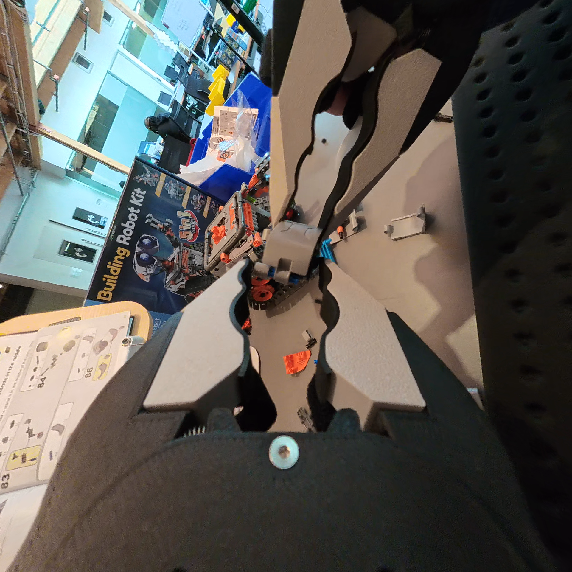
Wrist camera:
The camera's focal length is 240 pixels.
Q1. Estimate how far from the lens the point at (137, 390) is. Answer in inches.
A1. 2.6 inches from the camera.

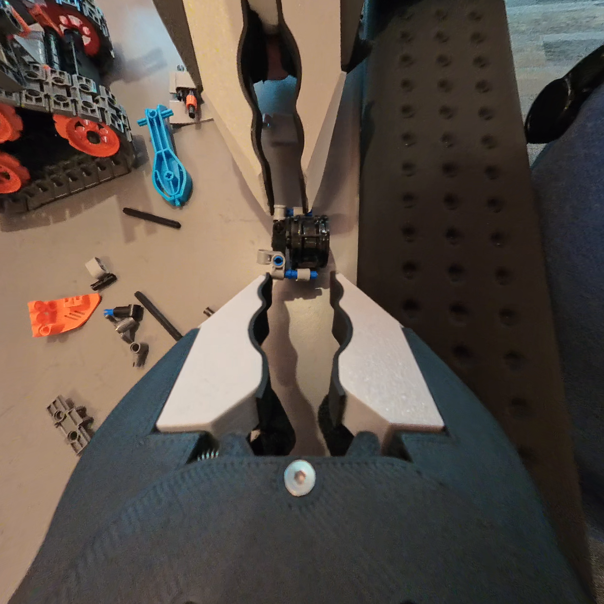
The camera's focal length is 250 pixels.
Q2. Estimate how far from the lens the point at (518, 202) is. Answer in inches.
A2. 5.6 inches from the camera.

